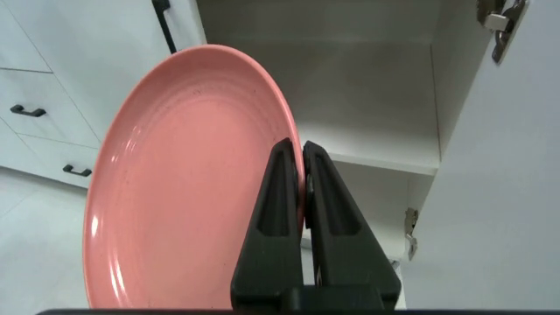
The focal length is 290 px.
The point at [15, 222] lies at roughly 1015 mm from the camera.
In camera coordinates, the point at [115, 267] has a depth of 182 mm.
The vector from the point at [423, 127] to the point at [43, 265] has a length of 1117 mm.
Measured in 3D, the distance from the point at [115, 267] to the point at [199, 211] is 73 mm.
The camera depth at the point at [158, 48] is 432 mm.
